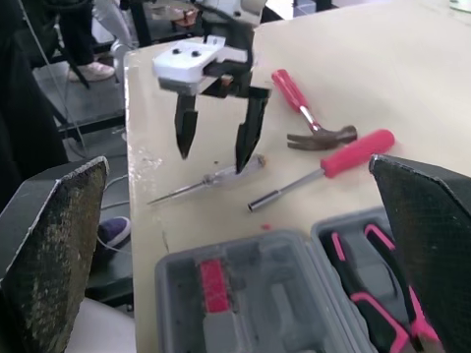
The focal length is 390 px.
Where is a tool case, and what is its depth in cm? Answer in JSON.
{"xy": [259, 303], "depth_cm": 27.8}
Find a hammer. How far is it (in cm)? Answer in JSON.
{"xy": [324, 140], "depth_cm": 39.9}
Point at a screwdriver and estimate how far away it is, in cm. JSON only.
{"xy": [380, 141], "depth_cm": 37.6}
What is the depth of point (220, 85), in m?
0.34
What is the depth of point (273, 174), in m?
0.39
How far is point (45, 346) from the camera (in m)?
0.07
